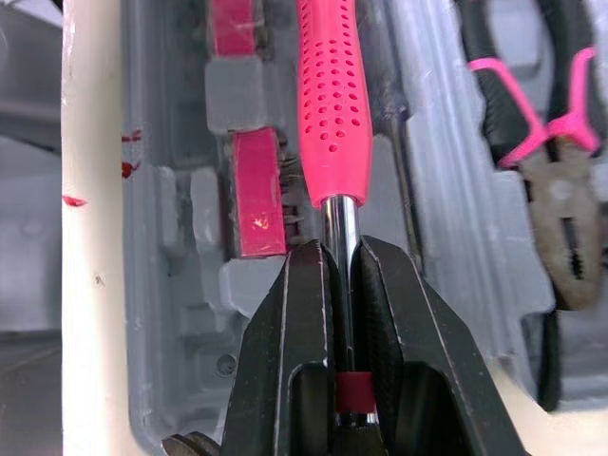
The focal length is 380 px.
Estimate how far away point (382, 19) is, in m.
0.15
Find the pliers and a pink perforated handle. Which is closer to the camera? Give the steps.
Pliers: at (549, 152), depth ≈ 13.8 cm
Pink perforated handle: at (334, 121), depth ≈ 10.0 cm
Compare the depths: 10.0 < 13.8
Closer to the camera: pink perforated handle
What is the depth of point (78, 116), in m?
0.14
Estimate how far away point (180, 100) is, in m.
0.15
